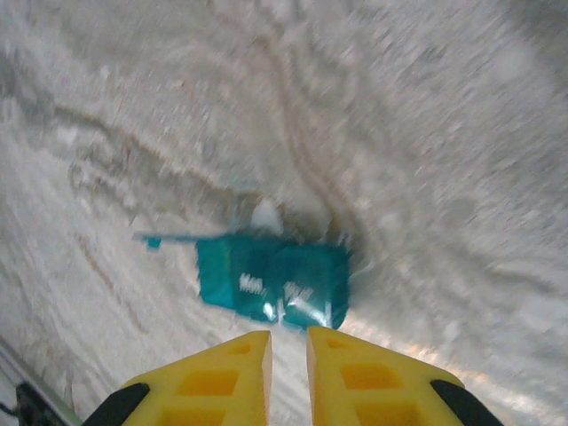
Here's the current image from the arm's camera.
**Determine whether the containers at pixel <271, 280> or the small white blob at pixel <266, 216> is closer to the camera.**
the containers

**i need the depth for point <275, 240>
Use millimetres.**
192 millimetres

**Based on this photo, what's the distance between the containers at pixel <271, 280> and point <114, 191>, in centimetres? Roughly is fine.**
18 centimetres

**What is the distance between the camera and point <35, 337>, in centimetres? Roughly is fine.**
42 centimetres

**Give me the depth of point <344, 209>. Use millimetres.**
166 millimetres

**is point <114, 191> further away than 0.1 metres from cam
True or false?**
true

